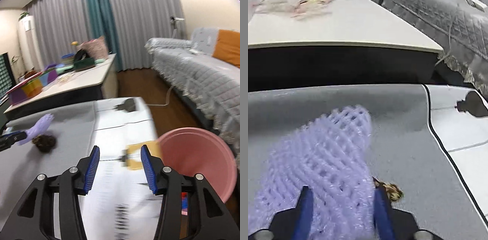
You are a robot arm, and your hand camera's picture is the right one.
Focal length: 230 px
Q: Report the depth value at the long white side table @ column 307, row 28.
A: Approx. 0.264 meters
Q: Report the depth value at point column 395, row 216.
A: Approx. 0.089 meters
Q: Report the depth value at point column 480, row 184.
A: Approx. 0.249 meters
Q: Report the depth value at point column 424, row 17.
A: Approx. 1.123 meters
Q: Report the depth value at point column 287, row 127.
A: Approx. 0.249 meters
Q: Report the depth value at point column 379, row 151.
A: Approx. 0.263 meters
